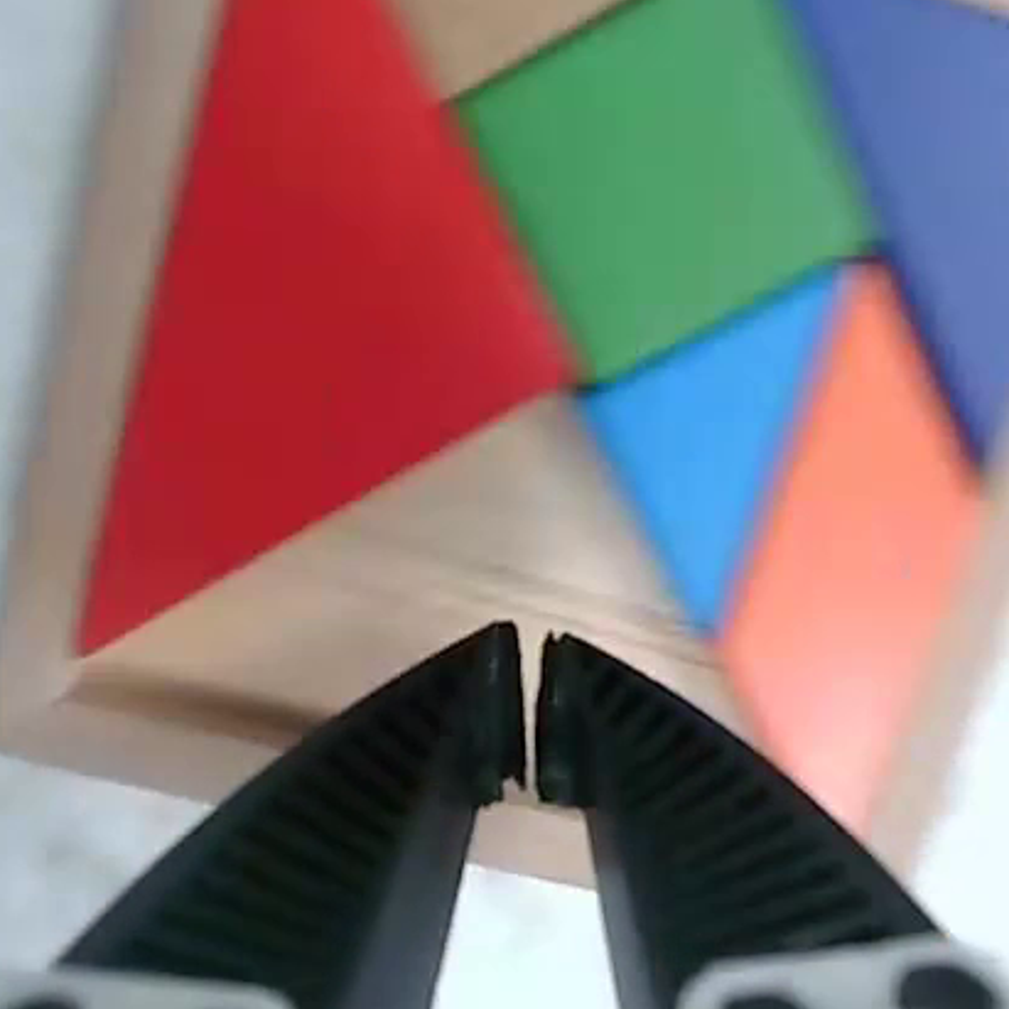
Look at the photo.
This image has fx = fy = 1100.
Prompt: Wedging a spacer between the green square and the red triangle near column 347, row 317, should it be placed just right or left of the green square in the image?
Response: left

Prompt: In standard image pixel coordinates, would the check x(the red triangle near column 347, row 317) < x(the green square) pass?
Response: yes

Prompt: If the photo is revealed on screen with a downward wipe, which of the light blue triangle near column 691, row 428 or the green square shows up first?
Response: the green square

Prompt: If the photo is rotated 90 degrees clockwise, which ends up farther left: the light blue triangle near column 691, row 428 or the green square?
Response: the light blue triangle

